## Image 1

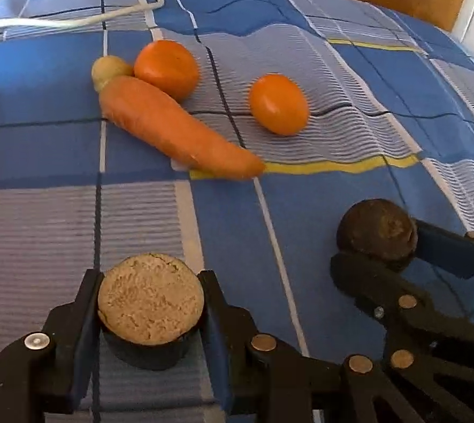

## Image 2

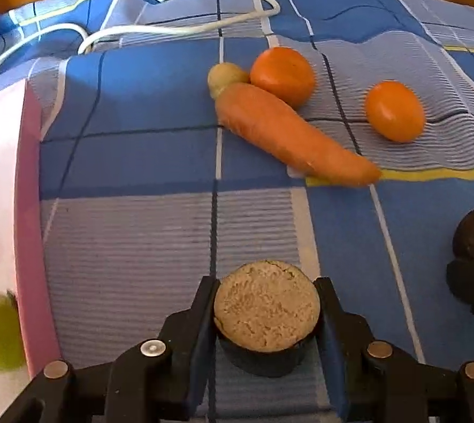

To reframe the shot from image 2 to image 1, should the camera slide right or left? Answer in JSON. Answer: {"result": "right"}
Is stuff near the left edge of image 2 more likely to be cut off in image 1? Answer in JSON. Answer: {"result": "yes"}
